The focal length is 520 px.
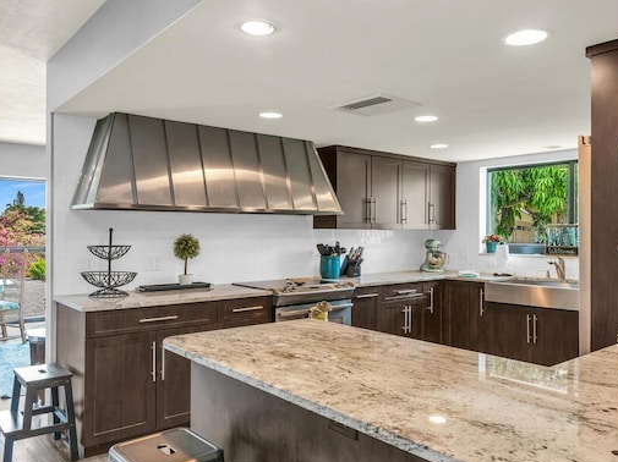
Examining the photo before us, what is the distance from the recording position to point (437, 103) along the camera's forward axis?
328 cm

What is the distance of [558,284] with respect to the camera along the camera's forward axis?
483cm

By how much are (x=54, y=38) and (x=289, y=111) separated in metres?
1.47

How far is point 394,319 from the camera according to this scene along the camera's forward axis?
193 inches

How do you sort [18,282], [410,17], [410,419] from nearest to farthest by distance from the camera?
[410,419] < [410,17] < [18,282]

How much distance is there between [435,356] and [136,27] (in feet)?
6.11

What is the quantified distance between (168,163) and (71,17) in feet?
3.90

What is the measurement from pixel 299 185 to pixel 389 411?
137 inches

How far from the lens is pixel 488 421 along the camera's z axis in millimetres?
1128

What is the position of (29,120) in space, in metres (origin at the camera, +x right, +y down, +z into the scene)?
(-2.80, -1.11, 5.29)

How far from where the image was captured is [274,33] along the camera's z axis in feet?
6.92

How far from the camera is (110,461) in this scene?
1.75 m

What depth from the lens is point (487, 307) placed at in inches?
197

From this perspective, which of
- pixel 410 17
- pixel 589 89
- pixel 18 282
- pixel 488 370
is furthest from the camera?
pixel 18 282

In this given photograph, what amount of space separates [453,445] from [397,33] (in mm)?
1667

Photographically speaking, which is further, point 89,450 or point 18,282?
point 18,282

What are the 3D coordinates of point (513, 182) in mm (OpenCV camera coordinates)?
(2277, -537, 5701)

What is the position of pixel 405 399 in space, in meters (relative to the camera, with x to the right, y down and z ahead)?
(0.24, 0.42, 1.28)

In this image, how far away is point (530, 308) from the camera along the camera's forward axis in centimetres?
463

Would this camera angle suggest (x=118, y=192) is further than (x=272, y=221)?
No

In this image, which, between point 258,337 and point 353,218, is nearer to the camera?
point 258,337

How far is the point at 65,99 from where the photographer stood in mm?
3265

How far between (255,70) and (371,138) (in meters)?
2.10
